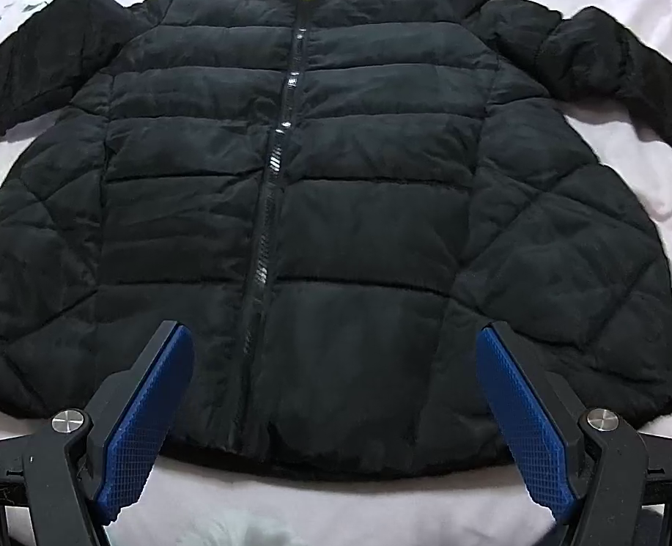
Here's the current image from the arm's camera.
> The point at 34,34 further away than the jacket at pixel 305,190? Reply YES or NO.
YES
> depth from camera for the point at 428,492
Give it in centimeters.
about 22 centimeters
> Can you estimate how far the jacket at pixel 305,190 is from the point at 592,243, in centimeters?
about 18 centimeters
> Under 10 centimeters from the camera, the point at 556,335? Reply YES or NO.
NO
